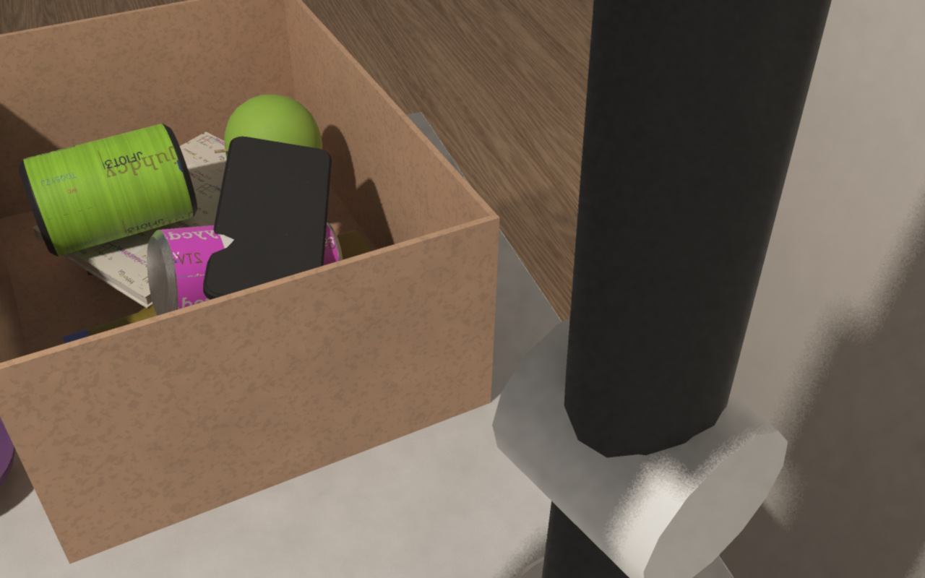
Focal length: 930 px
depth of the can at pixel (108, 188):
0.66 m
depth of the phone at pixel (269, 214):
0.64 m
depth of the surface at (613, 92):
0.27 m
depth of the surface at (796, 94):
0.26 m
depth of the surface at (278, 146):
0.69 m
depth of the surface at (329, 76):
0.79 m
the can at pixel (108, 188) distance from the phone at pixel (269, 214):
0.12 m
